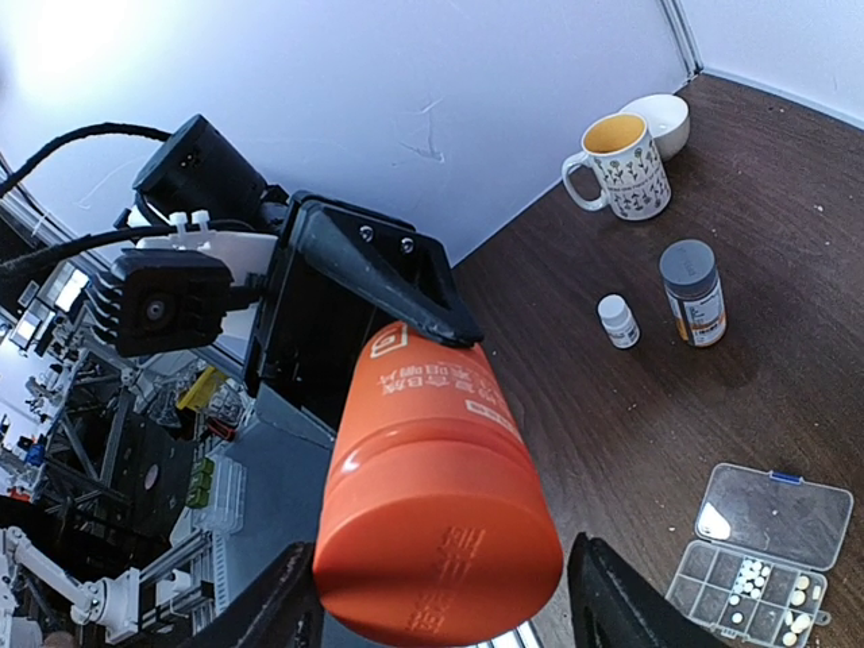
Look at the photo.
Tearing strips off a print of this image starting at its top, which of the small white bottle at (616, 317) or the orange bottle at (439, 552) is torn away first?
=> the small white bottle
If each object's y is its pixel distance from the top edge of the image, which is nearer zero, the orange bottle at (439, 552) or the small white bottle at (616, 317)?
=> the small white bottle
Suppose the small white bottle at (616, 317) and the orange bottle at (439, 552) swapped positions. From the camera's view, which side of the orange bottle at (439, 552) would the small white bottle at (616, 317) sit on, left or right?
=> left
The gripper is over the orange bottle at (439, 552) and must go to the small white bottle at (616, 317). Which way across the image should it move, right or left?
=> right
